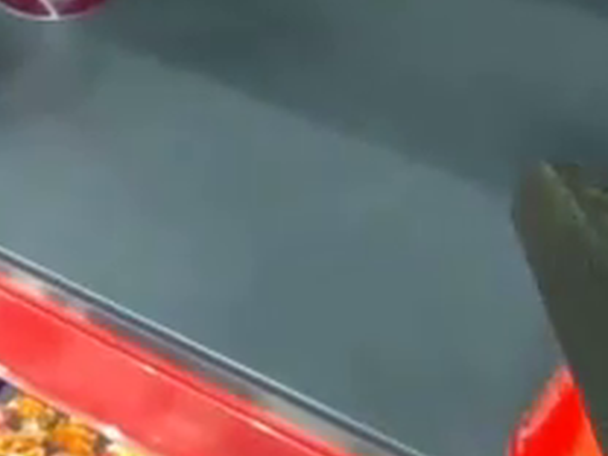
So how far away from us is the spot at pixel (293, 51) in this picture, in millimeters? 470
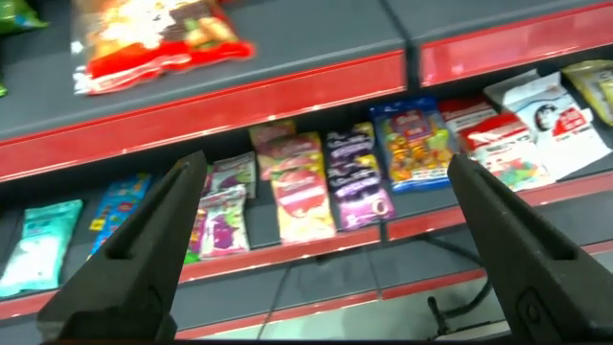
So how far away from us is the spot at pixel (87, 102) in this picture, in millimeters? 319
